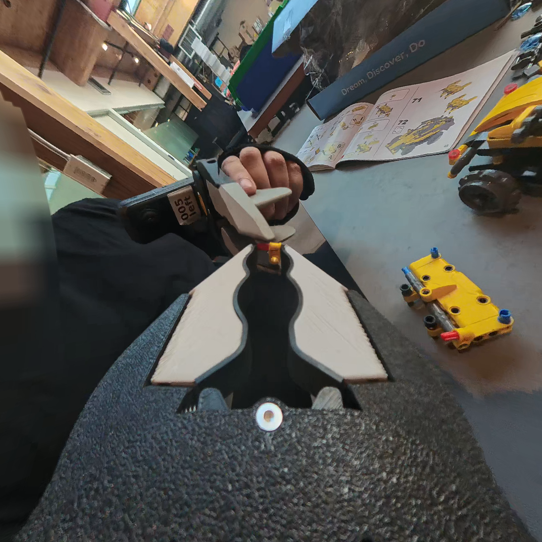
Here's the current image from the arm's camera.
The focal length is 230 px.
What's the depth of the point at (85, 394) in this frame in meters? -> 0.219
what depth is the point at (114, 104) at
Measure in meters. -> 4.352
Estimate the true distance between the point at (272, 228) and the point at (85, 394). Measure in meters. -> 0.239
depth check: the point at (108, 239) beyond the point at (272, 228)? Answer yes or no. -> Yes.
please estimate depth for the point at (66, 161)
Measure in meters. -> 0.753
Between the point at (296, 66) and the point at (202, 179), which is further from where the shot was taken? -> point at (296, 66)
